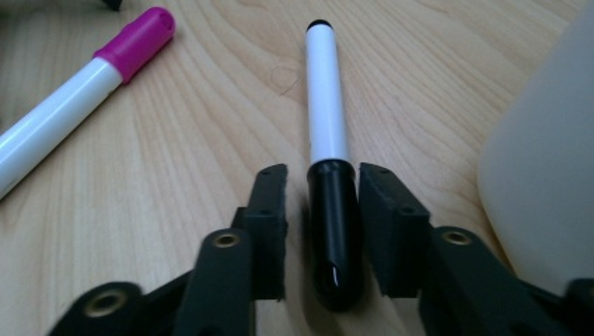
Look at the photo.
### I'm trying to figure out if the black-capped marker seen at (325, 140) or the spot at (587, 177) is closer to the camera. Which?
spot at (587, 177)

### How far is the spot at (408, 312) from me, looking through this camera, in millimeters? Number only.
94

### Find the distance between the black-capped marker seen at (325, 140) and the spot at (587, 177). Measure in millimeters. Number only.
65

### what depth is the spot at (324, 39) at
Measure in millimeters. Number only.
148

